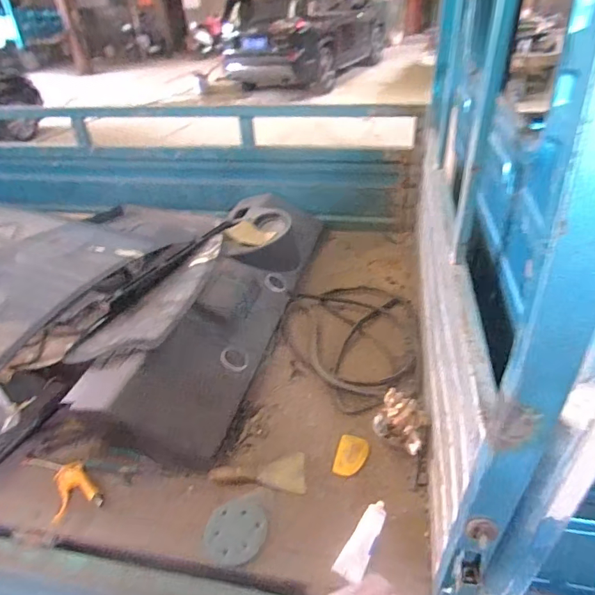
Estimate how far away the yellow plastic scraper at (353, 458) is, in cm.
95.1
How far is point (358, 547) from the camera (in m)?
0.788
